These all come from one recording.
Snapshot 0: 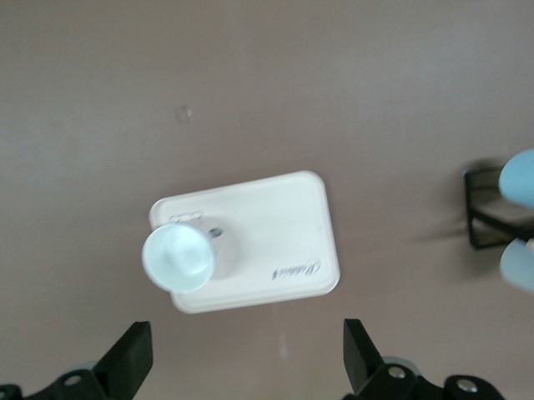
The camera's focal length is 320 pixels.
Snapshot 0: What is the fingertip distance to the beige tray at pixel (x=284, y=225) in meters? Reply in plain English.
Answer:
Around 0.396 metres, I'd say.
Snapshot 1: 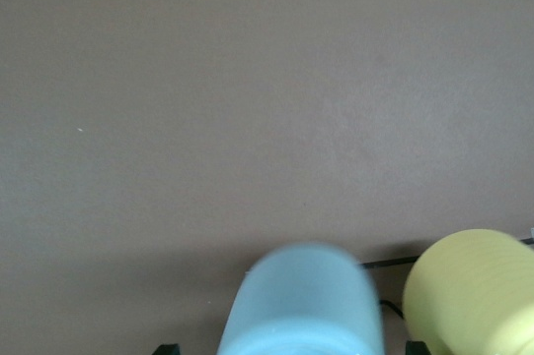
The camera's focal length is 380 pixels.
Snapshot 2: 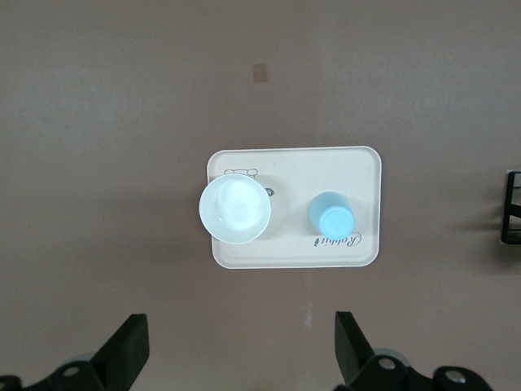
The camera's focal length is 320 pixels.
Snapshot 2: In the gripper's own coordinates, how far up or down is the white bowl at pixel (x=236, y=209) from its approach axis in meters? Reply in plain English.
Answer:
It's 0.008 metres up.
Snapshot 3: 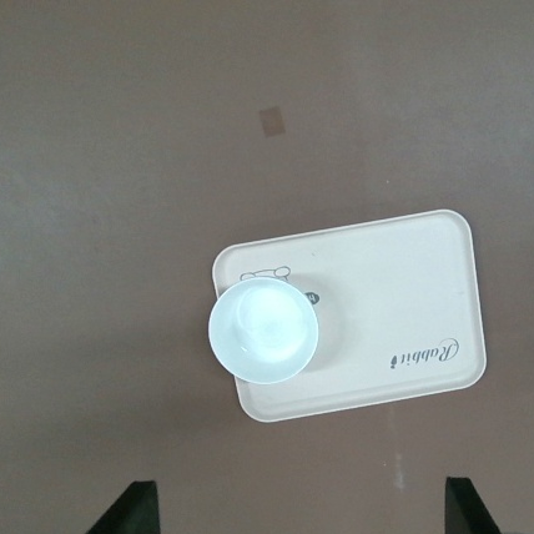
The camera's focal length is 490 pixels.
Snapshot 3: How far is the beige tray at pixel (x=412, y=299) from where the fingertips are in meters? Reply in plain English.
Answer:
Around 0.436 metres to the beige tray at pixel (x=412, y=299).
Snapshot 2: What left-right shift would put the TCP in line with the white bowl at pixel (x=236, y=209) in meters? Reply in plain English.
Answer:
Around 0.038 metres to the left.
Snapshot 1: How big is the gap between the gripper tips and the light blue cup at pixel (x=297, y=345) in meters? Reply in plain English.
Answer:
I'd put it at 0.040 metres.
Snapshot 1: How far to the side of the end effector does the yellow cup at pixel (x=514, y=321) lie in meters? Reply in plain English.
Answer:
Looks like 0.075 metres to the right.
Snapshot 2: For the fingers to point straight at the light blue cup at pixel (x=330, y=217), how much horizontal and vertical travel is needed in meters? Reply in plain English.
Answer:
Just 0.113 metres to the right and 0.005 metres up.
